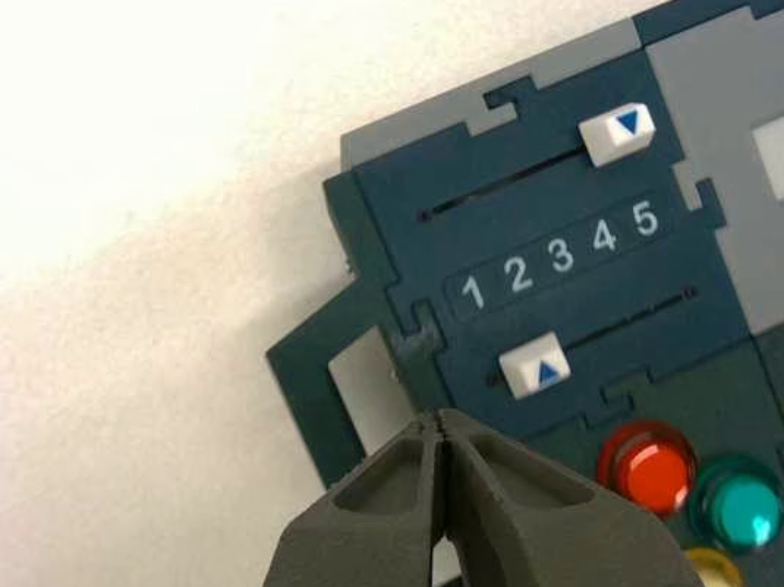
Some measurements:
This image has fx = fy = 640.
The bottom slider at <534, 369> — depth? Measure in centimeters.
18.7 cm
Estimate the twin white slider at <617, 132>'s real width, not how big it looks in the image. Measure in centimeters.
1.4 cm
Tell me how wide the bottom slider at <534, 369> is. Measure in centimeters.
1.9 cm
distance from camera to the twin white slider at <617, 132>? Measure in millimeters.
184 mm
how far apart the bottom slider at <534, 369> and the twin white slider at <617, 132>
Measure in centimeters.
7.3 cm
